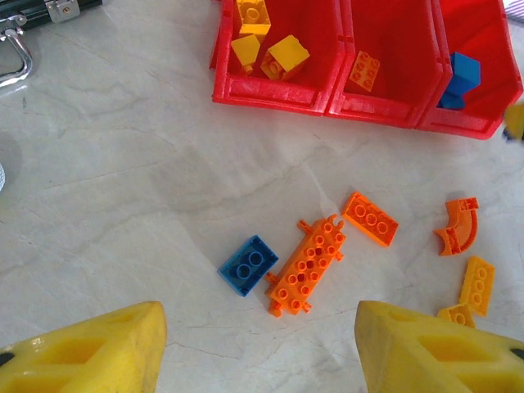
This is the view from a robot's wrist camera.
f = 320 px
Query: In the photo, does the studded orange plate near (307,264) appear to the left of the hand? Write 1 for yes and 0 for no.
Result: 0
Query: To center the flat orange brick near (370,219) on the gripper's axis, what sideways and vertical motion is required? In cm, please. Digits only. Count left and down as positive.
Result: (-12.6, 10.6)
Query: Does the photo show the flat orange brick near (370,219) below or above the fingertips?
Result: above
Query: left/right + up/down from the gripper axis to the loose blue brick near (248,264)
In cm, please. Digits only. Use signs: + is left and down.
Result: (0.9, 11.3)
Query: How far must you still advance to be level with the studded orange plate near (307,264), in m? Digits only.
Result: 0.189
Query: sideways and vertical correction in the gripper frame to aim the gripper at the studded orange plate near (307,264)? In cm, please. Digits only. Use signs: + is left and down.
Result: (-4.9, 12.7)
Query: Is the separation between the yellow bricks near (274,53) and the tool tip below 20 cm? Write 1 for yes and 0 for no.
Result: 0
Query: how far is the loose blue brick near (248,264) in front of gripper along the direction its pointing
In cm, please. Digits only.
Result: 17.1
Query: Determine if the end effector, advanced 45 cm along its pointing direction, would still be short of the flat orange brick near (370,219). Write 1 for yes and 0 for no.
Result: 0
